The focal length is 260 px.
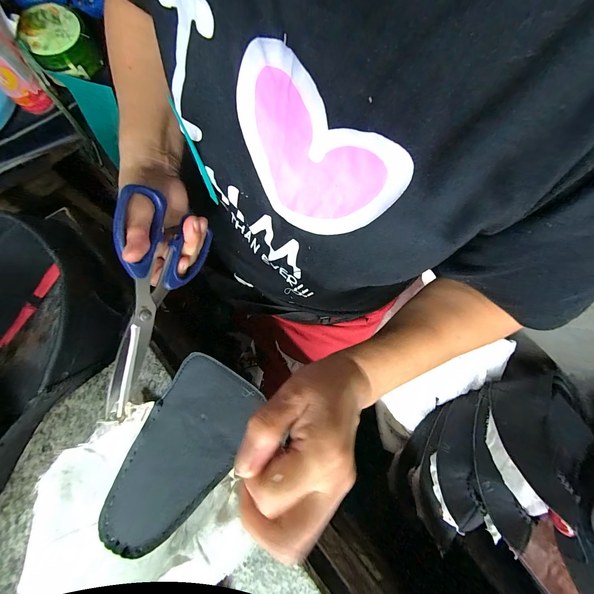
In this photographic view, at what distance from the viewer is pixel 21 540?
21.7cm

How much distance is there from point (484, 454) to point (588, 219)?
399 millimetres

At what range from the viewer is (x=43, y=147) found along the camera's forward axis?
18.44 inches

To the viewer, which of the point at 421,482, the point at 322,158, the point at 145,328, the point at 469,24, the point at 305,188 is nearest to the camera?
the point at 469,24

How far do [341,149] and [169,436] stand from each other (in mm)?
262

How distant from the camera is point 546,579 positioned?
14.99 inches

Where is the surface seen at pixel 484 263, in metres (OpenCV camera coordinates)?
(0.134, -0.024, 0.186)

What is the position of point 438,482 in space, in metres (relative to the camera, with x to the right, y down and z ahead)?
(0.211, 0.276, 0.389)

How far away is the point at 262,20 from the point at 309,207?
0.10 m

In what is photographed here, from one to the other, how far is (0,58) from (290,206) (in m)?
0.51

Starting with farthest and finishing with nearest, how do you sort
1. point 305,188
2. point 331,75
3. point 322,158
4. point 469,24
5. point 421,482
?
point 421,482 > point 305,188 > point 322,158 > point 331,75 > point 469,24

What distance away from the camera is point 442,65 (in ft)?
0.34

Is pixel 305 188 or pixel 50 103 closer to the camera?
pixel 305 188

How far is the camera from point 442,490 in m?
0.38

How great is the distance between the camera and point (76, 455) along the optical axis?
0.21 m

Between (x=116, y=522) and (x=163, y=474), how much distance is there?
4.9cm

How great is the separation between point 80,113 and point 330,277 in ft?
1.86

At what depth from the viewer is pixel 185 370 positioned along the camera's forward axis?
242 millimetres

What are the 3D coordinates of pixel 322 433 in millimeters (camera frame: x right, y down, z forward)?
(15, 79, 151)

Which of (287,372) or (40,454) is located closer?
(40,454)

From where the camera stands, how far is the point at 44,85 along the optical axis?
0.41 metres

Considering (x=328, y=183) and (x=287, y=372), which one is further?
(x=287, y=372)

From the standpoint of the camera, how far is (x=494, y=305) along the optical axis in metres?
0.23
